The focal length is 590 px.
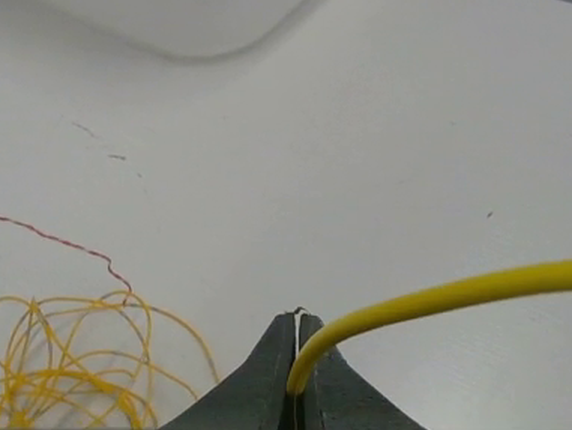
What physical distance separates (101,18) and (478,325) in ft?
1.228

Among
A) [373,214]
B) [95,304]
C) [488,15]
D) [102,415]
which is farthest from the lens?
[488,15]

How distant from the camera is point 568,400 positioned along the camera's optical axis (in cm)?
29.1

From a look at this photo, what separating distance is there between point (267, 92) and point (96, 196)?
14.5 cm

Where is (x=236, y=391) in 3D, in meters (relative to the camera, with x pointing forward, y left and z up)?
(0.093, 0.009, -0.028)

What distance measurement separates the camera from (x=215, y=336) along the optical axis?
32.3cm

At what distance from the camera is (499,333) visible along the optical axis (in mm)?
315

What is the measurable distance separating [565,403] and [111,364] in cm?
23.9

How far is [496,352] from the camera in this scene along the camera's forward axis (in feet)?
1.012

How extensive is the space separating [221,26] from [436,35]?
16.7cm

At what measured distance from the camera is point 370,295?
0.333m

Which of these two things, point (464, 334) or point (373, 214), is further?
point (373, 214)

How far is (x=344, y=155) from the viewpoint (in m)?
0.400

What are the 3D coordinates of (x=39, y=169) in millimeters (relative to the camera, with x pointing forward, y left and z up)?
(408, 172, 31)

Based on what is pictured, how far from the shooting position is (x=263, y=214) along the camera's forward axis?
37.3 cm

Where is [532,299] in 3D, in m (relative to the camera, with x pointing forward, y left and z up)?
(0.326, -0.136, -0.048)

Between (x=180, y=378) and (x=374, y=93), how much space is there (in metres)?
0.247

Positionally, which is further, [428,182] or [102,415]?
[428,182]

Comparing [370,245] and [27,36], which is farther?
[27,36]

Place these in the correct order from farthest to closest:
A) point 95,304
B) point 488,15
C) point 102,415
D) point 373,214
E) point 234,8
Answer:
point 488,15
point 234,8
point 373,214
point 95,304
point 102,415

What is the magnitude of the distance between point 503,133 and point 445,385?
0.626 ft

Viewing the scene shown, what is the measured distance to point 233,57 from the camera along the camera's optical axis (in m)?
0.469

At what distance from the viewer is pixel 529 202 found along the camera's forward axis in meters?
0.369
